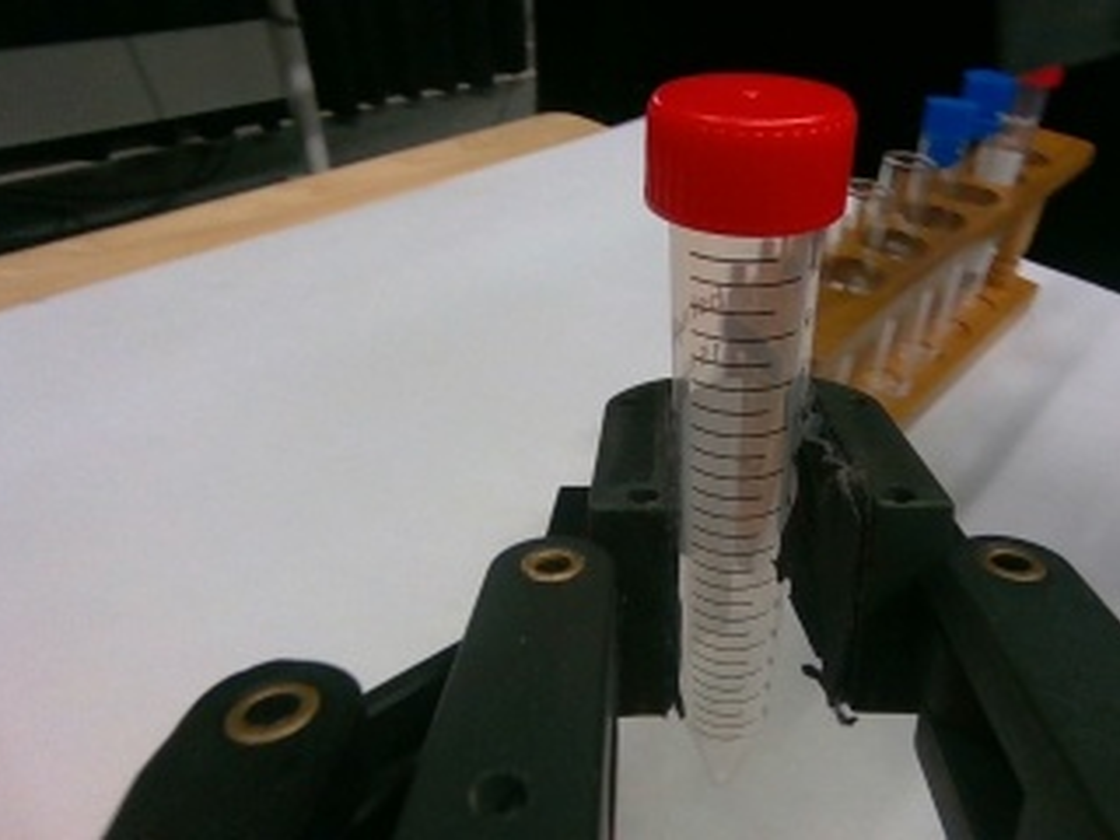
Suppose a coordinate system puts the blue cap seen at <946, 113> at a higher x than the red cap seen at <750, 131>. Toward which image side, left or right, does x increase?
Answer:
Right.
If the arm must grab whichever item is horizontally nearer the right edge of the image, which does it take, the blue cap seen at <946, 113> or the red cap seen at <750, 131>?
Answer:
The blue cap.
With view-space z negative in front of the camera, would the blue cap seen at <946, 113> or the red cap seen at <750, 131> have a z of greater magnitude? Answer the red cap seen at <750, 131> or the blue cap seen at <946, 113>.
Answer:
The blue cap.
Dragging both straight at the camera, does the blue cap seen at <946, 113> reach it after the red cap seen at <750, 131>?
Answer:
Yes.
